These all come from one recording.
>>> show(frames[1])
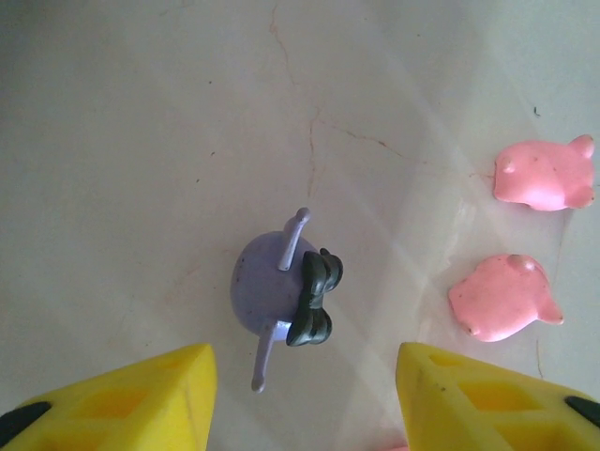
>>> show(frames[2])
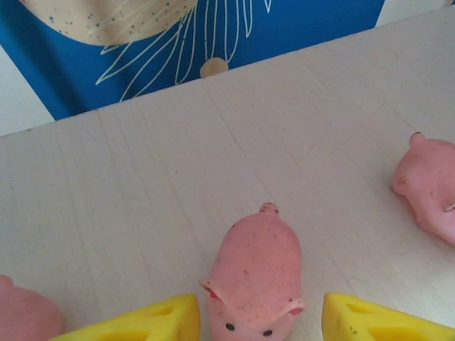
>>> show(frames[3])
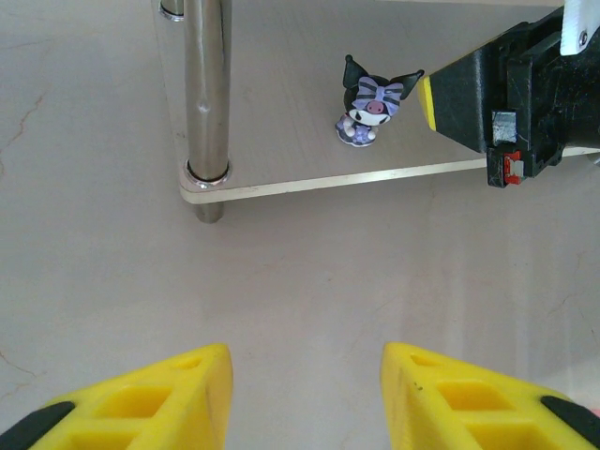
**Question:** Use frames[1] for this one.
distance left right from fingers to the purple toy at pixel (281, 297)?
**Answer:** That's 0.8 cm to the left.

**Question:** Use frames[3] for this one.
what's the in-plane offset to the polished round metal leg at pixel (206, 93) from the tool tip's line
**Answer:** The offset is 4.7 cm to the left and 5.2 cm up.

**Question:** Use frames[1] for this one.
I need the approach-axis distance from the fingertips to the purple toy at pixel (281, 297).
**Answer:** That'd be 2.6 cm.

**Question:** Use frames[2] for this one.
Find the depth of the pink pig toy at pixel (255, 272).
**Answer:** Estimated at 9.8 cm.

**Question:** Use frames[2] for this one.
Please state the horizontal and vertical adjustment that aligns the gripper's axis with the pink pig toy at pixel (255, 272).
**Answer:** You'd go 0.2 cm to the left and 0.7 cm up.

